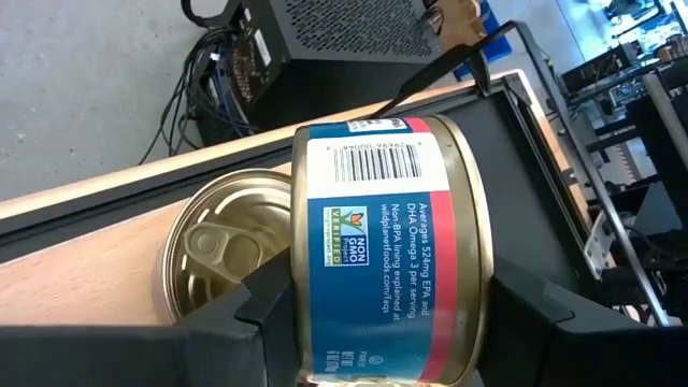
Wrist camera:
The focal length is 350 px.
**Question:** Depth estimate for pixel (651, 23), please. Use cm.
**Answer:** 349.4 centimeters

**Question:** Depth estimate for pixel (562, 68), please. Use cm.
**Answer:** 361.5 centimeters

**Question:** Depth estimate for pixel (458, 26), please. Use cm.
**Answer:** 186.8 centimeters

**Question:** Depth estimate for pixel (171, 133), please. Use cm.
**Answer:** 100.5 centimeters

**Question:** Depth estimate for pixel (68, 172), please. Use cm.
**Answer:** 88.2 centimeters

**Question:** Depth estimate for pixel (460, 87), please. Use cm.
**Answer:** 45.7 centimeters

**Question:** Taking depth into account, what's the distance between pixel (171, 133) and pixel (651, 23)? Use cm.
**Answer:** 464.7 centimeters

